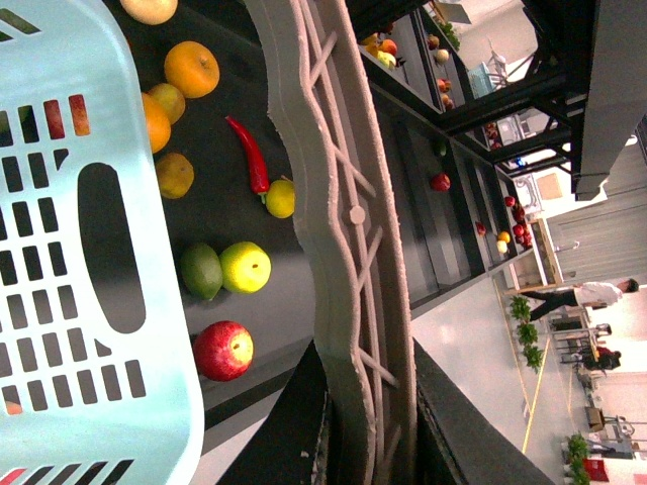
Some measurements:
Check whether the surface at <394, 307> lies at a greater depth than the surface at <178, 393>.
no
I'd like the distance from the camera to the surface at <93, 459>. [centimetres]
around 21.8 centimetres
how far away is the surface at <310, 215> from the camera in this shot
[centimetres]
around 7.0 centimetres
